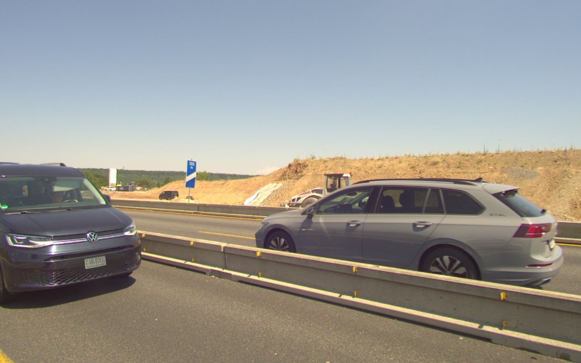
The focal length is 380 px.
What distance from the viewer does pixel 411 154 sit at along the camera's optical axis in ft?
146

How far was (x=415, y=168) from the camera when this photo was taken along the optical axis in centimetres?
4113

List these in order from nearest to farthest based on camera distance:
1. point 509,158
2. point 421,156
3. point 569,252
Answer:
1. point 569,252
2. point 509,158
3. point 421,156

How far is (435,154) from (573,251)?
1623 inches

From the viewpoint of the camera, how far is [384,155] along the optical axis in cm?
4545

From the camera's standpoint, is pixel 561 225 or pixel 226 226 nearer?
pixel 561 225

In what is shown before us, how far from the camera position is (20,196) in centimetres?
732

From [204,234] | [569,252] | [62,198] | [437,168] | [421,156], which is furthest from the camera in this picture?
[421,156]

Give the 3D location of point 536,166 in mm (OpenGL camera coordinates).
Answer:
(21055, 1243, -34374)

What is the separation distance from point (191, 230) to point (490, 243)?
898 cm

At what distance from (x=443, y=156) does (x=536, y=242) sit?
130 ft

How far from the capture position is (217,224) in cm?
1340

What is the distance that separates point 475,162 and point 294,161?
30.2m

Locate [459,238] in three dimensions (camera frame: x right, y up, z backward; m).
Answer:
(1.99, -0.66, -4.70)

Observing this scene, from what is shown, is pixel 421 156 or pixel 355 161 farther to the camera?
pixel 355 161

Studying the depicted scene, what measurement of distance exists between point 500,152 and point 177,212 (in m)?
32.8

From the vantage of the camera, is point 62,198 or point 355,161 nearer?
point 62,198

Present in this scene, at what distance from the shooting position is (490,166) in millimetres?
37004

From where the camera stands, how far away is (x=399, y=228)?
16.8 feet

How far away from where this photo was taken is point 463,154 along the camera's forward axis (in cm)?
4032

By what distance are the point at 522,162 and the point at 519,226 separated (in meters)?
36.3

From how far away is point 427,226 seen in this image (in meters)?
4.90

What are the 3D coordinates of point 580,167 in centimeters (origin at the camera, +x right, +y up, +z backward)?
(2332, 110, -3251)
